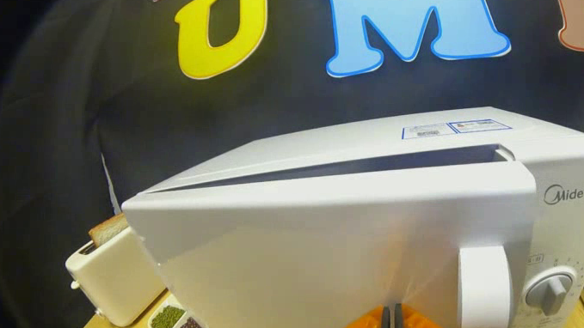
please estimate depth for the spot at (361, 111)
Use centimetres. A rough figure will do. I'd estimate 51 centimetres.
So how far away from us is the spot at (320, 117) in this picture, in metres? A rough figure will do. I'd say 0.55 metres.
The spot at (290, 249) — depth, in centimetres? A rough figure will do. 14 centimetres.
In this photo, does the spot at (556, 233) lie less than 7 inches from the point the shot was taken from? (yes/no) Yes
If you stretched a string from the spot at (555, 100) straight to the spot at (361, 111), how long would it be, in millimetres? My estimate is 378 millimetres.
